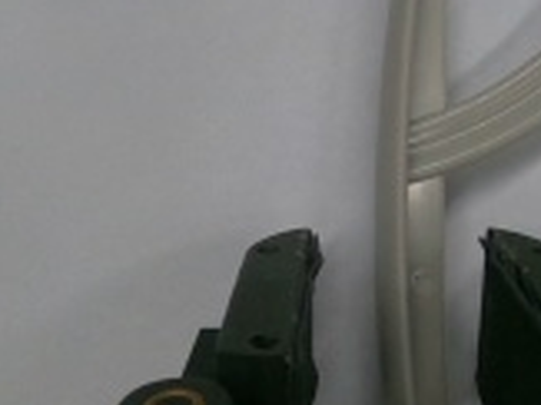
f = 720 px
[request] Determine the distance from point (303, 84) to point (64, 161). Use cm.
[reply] 4.1cm or so.
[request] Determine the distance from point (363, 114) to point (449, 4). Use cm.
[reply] 2.2cm or so.
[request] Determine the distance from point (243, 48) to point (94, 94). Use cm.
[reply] 2.6cm or so.
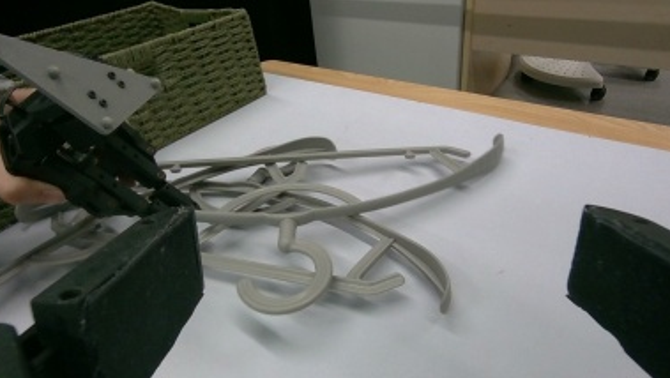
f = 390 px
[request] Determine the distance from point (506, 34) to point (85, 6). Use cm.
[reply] 129.6cm or so.
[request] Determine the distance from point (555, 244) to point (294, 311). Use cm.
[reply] 19.8cm or so.
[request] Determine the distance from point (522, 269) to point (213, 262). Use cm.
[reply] 23.0cm or so.
